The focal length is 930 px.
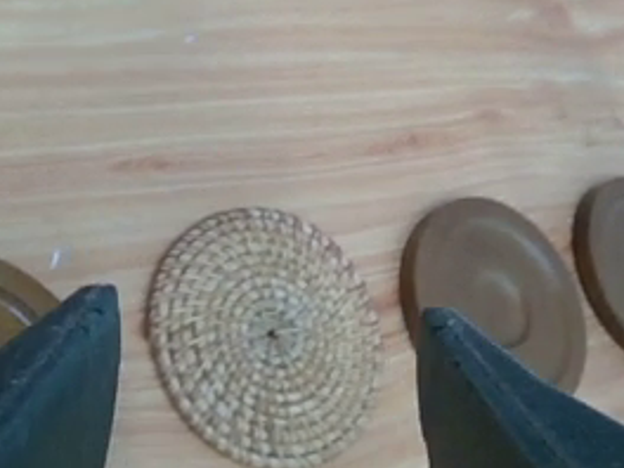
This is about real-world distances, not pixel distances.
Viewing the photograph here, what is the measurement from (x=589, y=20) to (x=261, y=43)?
0.267 metres

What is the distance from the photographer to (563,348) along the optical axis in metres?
0.456

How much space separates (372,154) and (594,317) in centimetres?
15.2

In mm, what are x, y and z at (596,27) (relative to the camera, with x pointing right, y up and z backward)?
(183, 133, -597)

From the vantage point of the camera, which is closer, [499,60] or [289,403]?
[289,403]

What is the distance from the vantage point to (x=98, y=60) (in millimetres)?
375

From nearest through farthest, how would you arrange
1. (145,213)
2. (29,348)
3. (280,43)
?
(29,348), (145,213), (280,43)

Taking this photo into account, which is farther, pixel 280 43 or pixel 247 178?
pixel 280 43

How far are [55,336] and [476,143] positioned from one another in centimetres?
39.4

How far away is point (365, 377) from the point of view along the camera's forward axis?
388 millimetres

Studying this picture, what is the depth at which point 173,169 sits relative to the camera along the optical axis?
0.377 metres

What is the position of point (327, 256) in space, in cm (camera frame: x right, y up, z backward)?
(0.6, -0.9, -39.8)

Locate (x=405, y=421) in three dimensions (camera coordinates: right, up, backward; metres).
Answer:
(0.039, -0.080, -0.398)

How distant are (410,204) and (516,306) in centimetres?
7.1

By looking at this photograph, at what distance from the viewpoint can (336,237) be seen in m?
0.413

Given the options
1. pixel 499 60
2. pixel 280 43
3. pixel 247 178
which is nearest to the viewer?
pixel 247 178

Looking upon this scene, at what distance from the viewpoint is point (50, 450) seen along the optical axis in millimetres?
106

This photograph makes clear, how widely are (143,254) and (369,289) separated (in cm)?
10.8

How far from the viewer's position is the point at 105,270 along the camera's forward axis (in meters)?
0.344

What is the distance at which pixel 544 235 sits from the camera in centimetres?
49.3

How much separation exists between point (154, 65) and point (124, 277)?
3.87 inches

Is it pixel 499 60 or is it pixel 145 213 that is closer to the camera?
pixel 145 213

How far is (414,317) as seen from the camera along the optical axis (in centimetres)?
41.3
